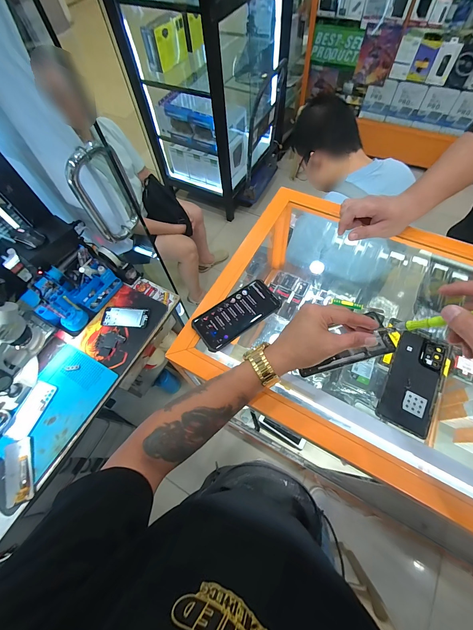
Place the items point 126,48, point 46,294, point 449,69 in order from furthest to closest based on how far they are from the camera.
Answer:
point 449,69 → point 126,48 → point 46,294

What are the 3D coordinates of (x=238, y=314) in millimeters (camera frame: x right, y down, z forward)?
(4, 0, 462)

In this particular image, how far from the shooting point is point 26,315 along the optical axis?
828mm

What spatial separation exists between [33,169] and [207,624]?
120.9 centimetres

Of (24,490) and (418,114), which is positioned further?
(418,114)

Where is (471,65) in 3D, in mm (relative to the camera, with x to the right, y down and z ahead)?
(1373, -1457, 1576)

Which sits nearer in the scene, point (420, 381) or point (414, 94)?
point (420, 381)

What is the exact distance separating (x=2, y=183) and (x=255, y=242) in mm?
728

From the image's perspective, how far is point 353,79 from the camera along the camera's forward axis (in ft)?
6.152

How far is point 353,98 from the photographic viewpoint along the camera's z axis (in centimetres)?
195.6

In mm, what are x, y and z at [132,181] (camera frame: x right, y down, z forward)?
(-482, -621, 1251)

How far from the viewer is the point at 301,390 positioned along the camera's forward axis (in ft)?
1.359

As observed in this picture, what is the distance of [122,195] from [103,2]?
4.100ft

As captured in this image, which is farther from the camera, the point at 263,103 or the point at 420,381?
the point at 263,103

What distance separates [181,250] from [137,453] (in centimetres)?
119.6

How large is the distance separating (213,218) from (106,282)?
1375mm

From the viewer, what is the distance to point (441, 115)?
1788 mm

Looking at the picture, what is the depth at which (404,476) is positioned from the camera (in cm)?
36.2

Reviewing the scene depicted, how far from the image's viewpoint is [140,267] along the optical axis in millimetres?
1400

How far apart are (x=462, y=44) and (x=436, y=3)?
264 mm

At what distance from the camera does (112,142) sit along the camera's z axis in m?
1.141

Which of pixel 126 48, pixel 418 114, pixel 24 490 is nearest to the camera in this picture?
pixel 24 490

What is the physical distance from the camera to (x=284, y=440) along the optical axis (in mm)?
1067
